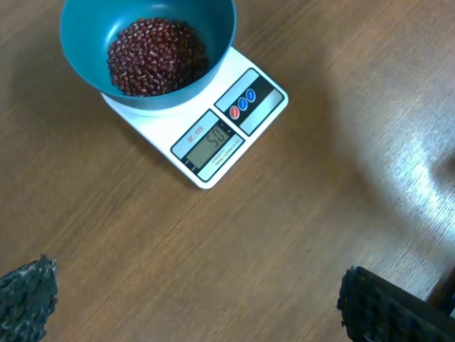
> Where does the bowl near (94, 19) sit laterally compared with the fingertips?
11.8 cm to the left
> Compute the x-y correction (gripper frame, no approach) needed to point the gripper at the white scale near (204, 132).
0.1 cm to the right / 4.2 cm down
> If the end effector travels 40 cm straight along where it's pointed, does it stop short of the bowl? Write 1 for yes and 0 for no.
0
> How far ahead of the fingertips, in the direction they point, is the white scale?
26.2 cm
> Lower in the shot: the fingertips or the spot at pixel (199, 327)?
the spot at pixel (199, 327)
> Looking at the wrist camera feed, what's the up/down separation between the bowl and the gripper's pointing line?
7.4 cm up
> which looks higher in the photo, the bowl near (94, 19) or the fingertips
the bowl near (94, 19)
